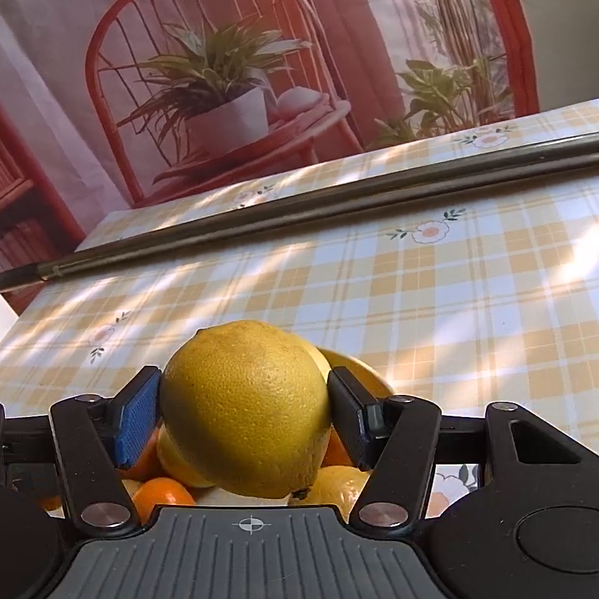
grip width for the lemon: 0.05 m
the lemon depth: 0.11 m
